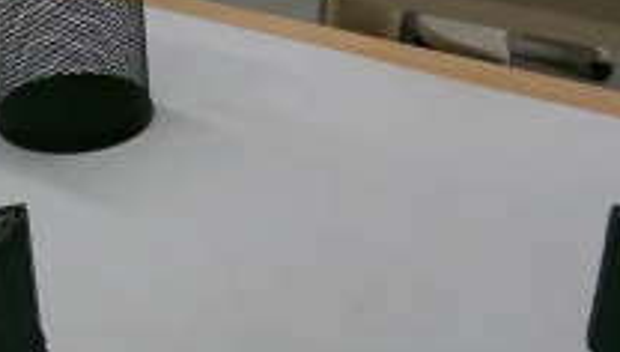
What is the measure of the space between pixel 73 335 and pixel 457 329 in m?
0.131

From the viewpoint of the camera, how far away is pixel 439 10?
1473 mm

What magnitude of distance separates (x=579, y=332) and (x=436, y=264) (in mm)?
55

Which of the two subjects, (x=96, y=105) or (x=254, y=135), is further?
(x=254, y=135)

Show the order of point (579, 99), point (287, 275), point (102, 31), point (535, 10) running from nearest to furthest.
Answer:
point (287, 275) < point (102, 31) < point (579, 99) < point (535, 10)

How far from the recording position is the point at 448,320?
231 millimetres

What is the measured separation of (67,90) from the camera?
293 mm

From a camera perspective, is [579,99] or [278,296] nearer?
[278,296]

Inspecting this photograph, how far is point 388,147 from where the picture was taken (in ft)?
1.105

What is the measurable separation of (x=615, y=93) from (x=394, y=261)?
0.287m

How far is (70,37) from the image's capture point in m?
0.283

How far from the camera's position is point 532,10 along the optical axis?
1.393 meters

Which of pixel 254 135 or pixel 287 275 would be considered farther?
pixel 254 135

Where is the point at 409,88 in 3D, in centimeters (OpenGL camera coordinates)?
(6.0, 5.3, -40.2)

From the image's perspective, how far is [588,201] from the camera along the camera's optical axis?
30.5 cm

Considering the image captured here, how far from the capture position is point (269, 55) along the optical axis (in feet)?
1.416

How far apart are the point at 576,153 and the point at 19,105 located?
27.8 centimetres

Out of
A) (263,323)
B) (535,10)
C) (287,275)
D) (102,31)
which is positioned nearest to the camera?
(263,323)

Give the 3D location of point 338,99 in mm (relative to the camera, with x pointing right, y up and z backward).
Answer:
(16, 44, -382)

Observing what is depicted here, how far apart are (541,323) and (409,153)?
0.121m

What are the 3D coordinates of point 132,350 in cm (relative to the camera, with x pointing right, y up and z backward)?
(-5.8, -5.7, -20.7)

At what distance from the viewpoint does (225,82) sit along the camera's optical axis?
39.0 cm

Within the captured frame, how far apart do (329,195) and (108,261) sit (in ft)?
0.335
